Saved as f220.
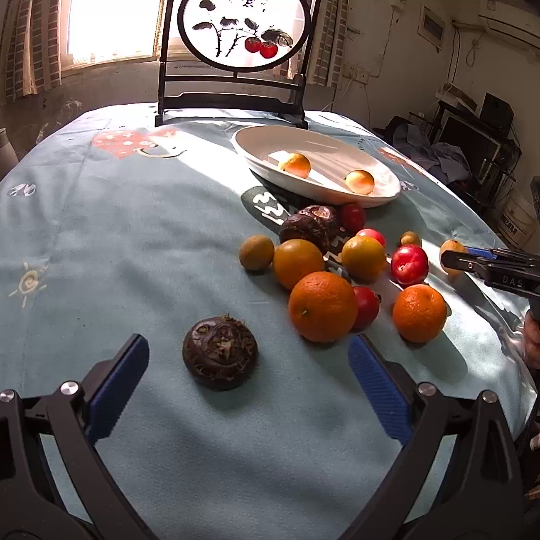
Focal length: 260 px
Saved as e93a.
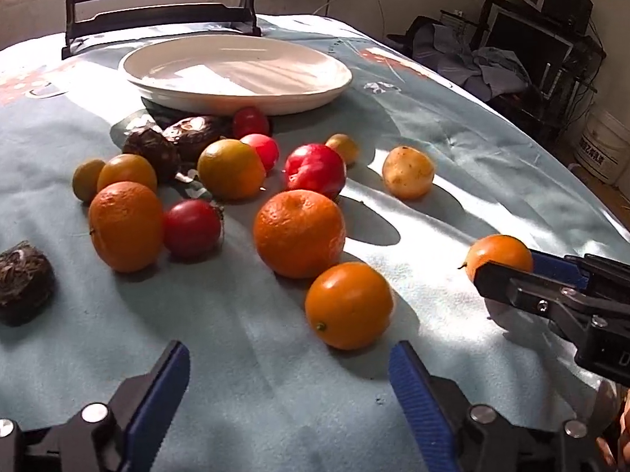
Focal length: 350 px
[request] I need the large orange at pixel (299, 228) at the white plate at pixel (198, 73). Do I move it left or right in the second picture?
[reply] left
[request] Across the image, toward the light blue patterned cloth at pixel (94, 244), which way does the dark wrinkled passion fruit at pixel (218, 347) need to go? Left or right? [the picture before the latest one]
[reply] left
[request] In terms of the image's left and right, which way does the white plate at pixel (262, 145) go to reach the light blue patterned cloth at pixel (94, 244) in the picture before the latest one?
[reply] left
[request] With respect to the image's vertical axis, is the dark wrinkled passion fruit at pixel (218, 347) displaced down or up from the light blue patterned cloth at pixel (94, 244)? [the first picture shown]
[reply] down
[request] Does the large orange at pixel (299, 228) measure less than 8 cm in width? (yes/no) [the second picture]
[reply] yes
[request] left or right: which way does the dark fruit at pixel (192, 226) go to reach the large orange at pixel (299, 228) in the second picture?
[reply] right
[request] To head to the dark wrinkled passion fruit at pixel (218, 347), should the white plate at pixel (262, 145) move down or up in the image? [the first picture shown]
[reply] down
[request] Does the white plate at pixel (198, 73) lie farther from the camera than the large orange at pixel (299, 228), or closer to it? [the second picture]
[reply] farther
